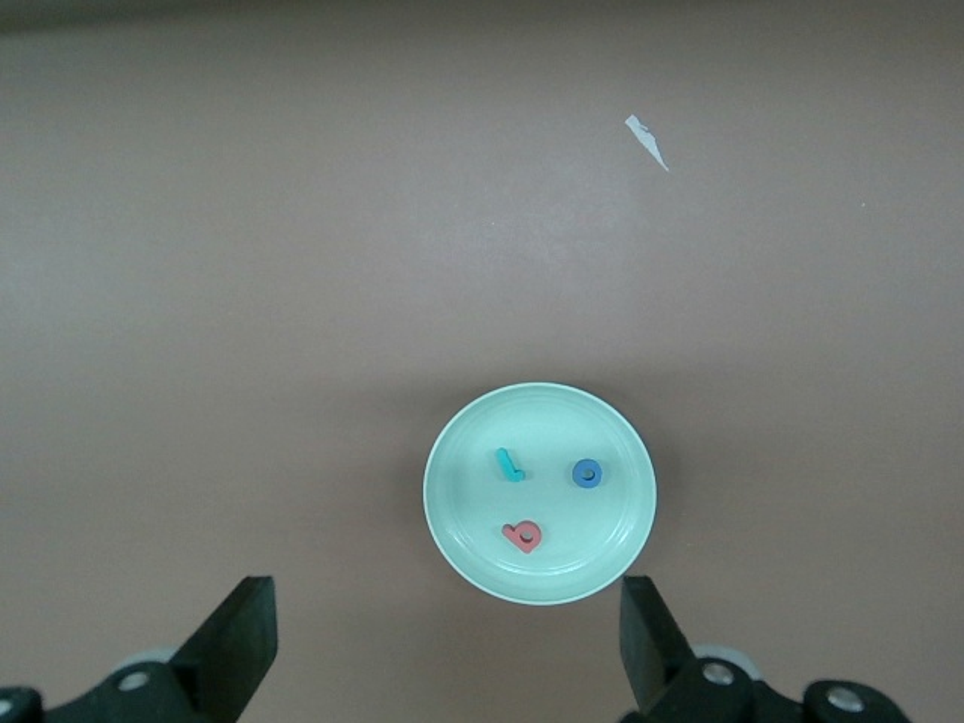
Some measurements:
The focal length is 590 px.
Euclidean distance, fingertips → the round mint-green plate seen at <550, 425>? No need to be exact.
35 cm

